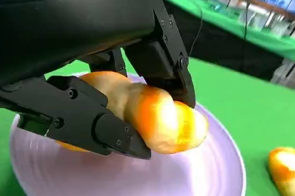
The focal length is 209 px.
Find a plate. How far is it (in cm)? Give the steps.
Position in the image: (198, 183)
Endpoints: (11, 159), (242, 159)
Size in pixels = 242 − 11 = 231 px
Real size ≈ 18.1 cm
Distance = focal length × real size / size in pixels = 209 × 18.1 / 231 = 16.4 cm
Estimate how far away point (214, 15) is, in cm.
75.4
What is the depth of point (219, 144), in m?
0.22
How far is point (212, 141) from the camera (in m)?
0.23
